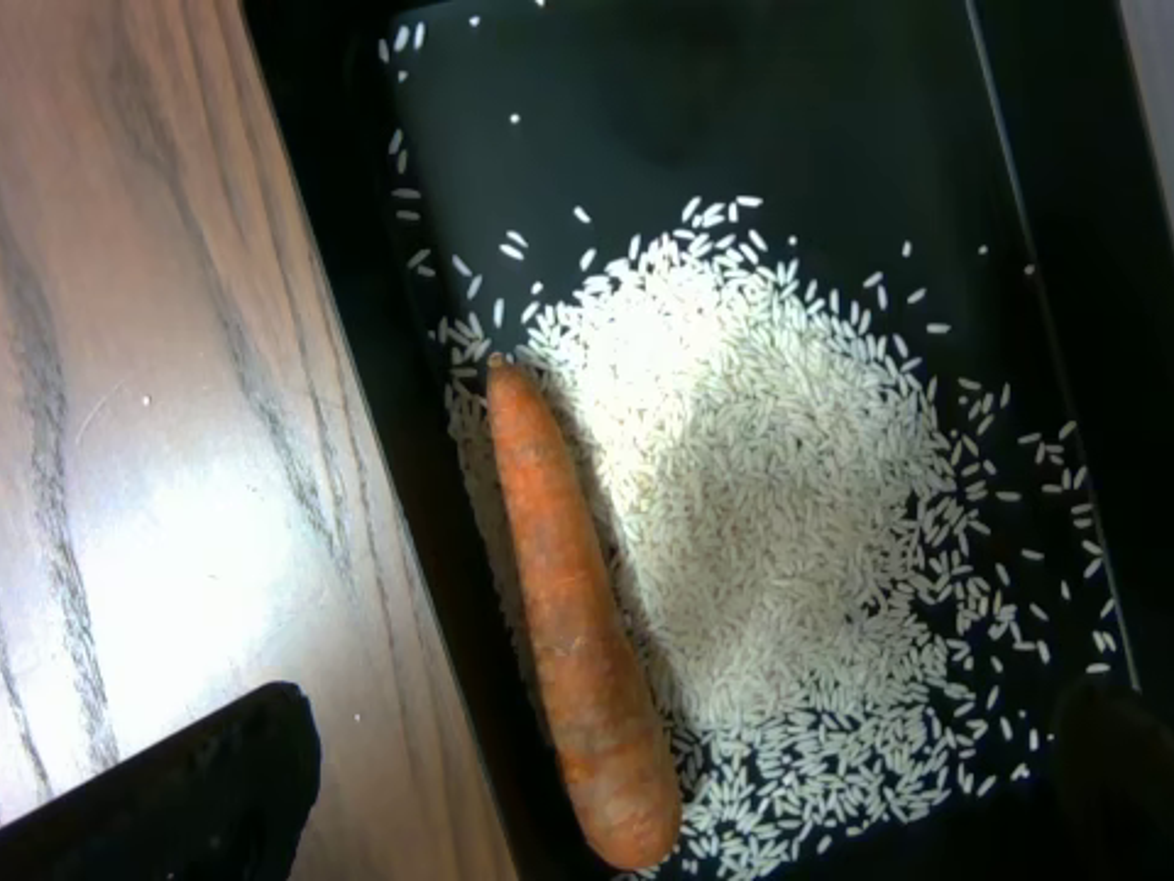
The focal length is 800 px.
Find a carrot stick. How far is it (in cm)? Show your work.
Position in the image: (615, 759)
Edge pixels: (530, 623), (612, 599)
Apparent size = sqrt((612 - 530)^2 + (623 - 599)^2) = 85 px
True size ≈ 2.0 cm
Distance from the camera = focal length * true size / apparent size = 800 * 2.0 / 85 = 18.8 cm
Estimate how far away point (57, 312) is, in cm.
19.0
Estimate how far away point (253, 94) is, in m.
0.193
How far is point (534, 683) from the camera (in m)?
0.204
